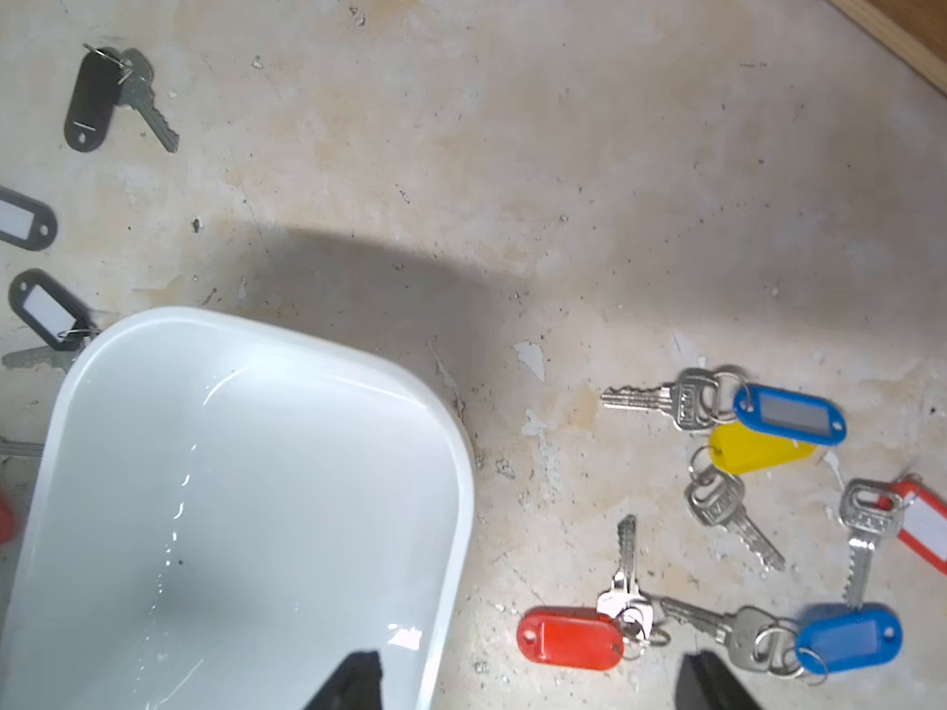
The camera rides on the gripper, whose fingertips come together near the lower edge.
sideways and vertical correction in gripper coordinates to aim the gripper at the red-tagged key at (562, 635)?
Right: 2.5 cm, then down: 12.3 cm.
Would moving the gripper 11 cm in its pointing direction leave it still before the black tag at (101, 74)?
Yep.
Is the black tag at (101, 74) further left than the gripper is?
Yep.
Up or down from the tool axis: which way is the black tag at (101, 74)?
Up.
